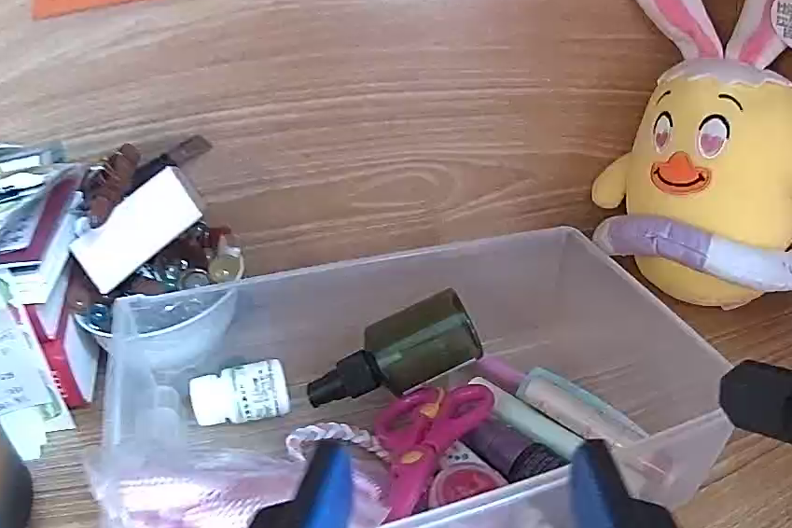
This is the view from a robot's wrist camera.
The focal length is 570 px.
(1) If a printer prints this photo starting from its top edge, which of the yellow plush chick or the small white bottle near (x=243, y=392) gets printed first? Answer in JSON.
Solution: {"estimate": "the yellow plush chick"}
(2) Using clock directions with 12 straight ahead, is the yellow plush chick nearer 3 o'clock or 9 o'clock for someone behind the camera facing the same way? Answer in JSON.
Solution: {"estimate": "3 o'clock"}
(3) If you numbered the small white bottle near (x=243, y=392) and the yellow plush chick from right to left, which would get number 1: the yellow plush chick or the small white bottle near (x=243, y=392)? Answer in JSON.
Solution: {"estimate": "the yellow plush chick"}
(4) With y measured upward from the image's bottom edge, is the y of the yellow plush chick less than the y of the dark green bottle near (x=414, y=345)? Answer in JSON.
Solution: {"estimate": "no"}
